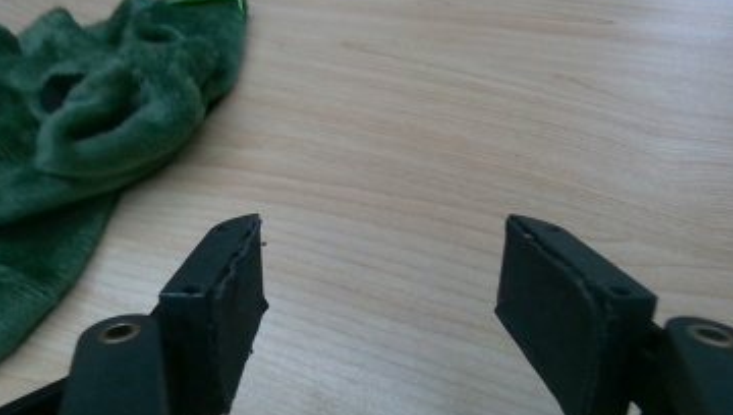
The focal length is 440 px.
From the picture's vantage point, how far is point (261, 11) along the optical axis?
28.3 centimetres

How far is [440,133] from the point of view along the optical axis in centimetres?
20.7

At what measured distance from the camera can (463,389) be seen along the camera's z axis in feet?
0.448

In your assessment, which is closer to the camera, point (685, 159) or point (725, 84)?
point (685, 159)

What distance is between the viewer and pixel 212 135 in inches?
8.37

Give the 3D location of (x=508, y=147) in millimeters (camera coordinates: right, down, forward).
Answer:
(62, -27, 200)

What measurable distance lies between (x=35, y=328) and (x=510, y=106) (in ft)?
0.720

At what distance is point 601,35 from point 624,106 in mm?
60

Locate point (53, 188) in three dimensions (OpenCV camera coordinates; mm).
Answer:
(-125, -8, 169)

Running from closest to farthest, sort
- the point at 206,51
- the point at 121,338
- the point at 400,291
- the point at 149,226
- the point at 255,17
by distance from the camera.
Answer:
the point at 121,338, the point at 400,291, the point at 149,226, the point at 206,51, the point at 255,17

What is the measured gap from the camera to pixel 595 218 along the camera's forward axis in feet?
0.571

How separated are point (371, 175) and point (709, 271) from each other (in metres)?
0.127

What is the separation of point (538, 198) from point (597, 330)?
0.396 ft

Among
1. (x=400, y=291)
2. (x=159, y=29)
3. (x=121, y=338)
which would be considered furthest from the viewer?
(x=159, y=29)

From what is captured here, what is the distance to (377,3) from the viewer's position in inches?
11.09

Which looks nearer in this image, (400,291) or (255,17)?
(400,291)

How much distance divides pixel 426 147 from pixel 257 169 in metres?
0.077

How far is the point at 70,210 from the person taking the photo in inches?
6.99

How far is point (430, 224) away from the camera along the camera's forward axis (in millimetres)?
175

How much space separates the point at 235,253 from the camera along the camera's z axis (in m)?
0.080

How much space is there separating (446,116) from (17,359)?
198 mm

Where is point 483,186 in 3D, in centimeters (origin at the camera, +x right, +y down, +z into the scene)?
(4.8, -0.9, 18.7)

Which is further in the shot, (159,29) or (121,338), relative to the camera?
(159,29)
